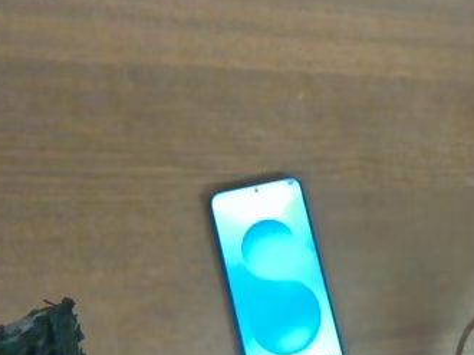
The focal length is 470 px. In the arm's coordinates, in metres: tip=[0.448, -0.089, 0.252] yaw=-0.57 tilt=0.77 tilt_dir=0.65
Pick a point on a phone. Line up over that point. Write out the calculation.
Phone: at (270, 259)
Spot straight below the gripper: (183, 306)
Error right in the picture: about 0.061 m
Error up in the picture: about 0.035 m
Picture right, in the arm's axes = (cos(yaw), sin(yaw)) = (cos(-0.57), sin(-0.57)) = (0.842, -0.540)
Picture up, in the arm's axes = (-sin(yaw), cos(yaw)) = (0.540, 0.842)
Move = error right * picture right + error up * picture up = 0.061 * (0.842, -0.540) + 0.035 * (0.540, 0.842) = (0.070, -0.003) m
Goal = tip + move = (0.448, -0.089) + (0.070, -0.003) = (0.518, -0.092) m
Length of the move = sqrt(0.070^2 + (-0.003)^2) = 0.070 m
Lined up already (within 0.02 m)? 0.070 >= 0.02, so no
